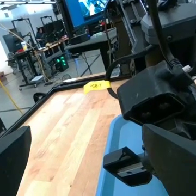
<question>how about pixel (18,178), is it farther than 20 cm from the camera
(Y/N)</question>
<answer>N.</answer>
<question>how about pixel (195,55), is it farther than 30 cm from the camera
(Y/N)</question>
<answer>N.</answer>
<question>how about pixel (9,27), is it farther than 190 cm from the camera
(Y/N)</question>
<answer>Y.</answer>
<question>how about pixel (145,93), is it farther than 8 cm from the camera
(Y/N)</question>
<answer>Y.</answer>
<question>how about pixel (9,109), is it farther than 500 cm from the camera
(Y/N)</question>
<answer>N.</answer>
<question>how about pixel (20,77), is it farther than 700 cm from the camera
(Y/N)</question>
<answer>N.</answer>
